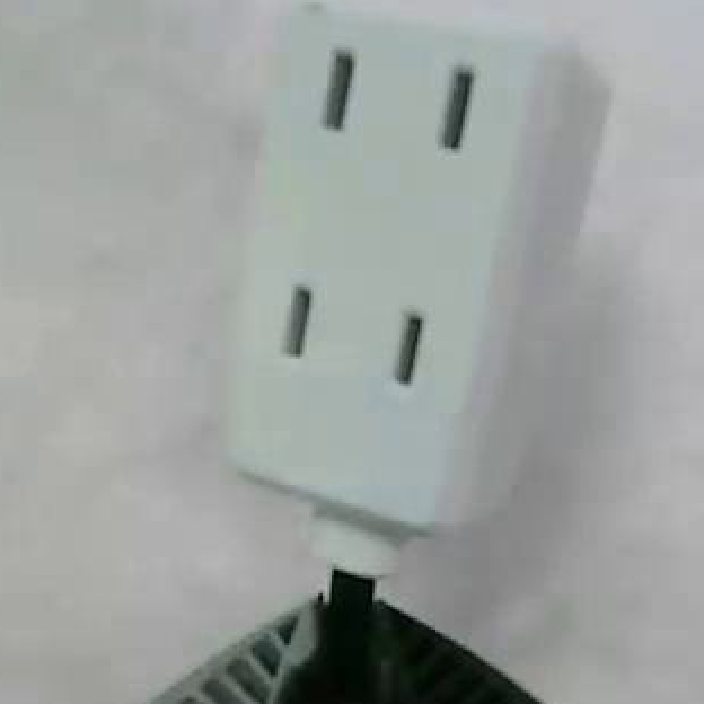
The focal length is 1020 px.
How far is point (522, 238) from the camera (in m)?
0.116
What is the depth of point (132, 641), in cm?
15.1
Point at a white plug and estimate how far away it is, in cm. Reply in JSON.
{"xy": [427, 161], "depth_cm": 11.6}
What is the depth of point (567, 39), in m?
0.111
